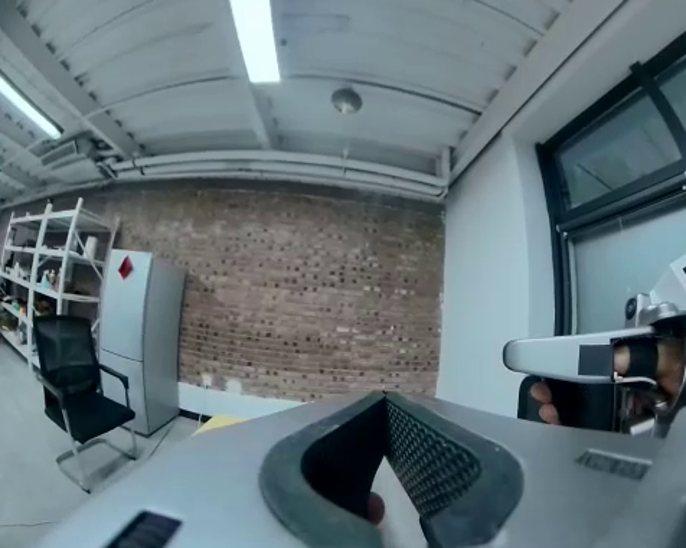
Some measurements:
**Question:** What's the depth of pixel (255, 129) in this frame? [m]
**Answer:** Approximately 1.65 meters

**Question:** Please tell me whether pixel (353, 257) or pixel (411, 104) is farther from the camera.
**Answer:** Pixel (353, 257)

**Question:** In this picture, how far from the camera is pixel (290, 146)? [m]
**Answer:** Approximately 2.12 meters

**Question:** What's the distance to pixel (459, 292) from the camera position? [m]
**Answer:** Approximately 1.75 meters

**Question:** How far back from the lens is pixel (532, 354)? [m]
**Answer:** Approximately 0.10 meters

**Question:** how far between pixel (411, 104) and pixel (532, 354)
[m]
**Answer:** Approximately 1.95 meters

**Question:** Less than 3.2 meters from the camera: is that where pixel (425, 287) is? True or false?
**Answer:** True

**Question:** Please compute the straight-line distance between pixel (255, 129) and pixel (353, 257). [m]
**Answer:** Approximately 1.44 meters

